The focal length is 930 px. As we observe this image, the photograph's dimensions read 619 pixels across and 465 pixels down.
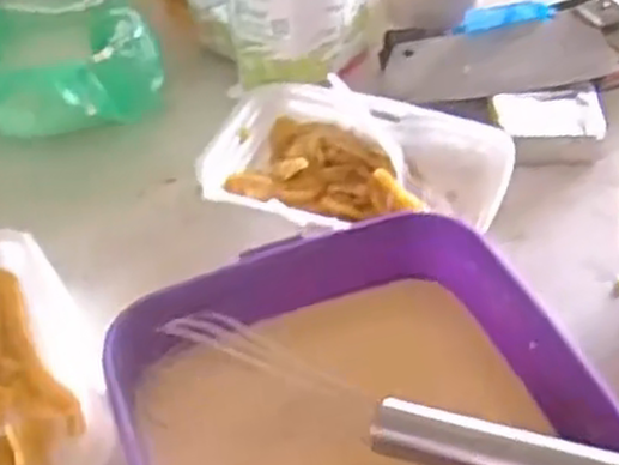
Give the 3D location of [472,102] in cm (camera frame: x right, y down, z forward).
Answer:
(11.6, -9.2, 65.3)

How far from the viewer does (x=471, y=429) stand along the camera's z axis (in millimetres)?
400

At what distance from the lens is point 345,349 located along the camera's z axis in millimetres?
455

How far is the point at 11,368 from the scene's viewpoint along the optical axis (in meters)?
0.50

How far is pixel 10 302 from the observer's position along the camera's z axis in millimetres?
528

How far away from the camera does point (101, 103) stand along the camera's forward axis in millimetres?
585

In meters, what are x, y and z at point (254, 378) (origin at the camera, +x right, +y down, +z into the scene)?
(-0.025, 0.069, 0.446)

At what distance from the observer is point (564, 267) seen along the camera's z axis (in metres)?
0.55

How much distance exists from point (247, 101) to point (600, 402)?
320 millimetres

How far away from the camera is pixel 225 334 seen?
0.45 metres

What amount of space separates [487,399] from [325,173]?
20.3 cm

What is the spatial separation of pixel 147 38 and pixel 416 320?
0.896ft

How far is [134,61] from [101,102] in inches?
1.44

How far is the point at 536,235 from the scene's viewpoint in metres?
0.56

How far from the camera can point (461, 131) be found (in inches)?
23.56

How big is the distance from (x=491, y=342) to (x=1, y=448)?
0.25 metres

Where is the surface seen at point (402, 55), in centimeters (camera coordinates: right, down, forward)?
(6.8, -12.6, 66.1)

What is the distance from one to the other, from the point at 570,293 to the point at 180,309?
230 millimetres
